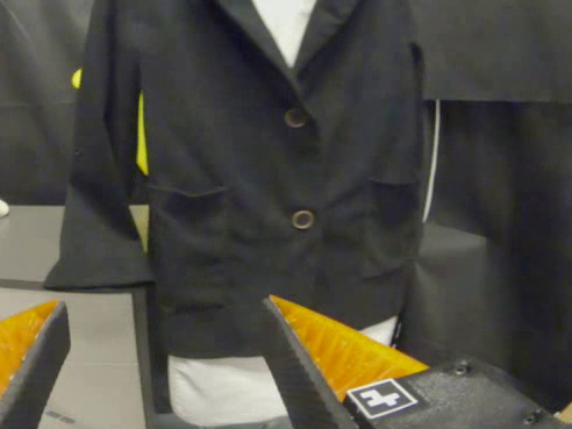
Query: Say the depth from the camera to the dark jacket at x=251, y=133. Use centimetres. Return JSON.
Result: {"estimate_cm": 38.1}
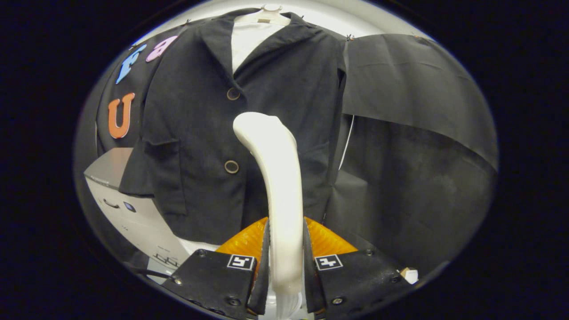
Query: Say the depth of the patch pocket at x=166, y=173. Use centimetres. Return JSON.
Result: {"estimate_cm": 16.6}
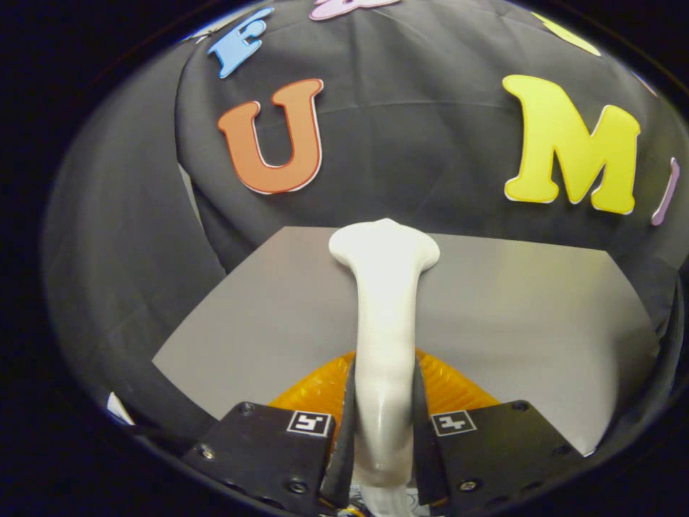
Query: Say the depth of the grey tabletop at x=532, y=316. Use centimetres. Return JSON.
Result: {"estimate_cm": 12.0}
